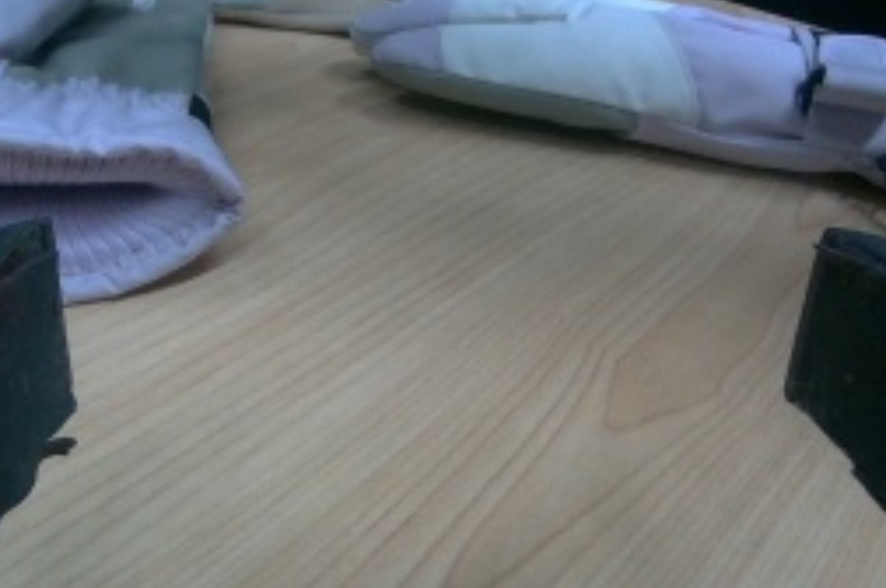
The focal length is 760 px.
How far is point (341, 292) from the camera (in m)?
0.207
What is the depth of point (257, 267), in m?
0.213
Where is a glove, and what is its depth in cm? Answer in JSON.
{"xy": [730, 89], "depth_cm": 26.7}
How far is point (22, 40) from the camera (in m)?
0.243
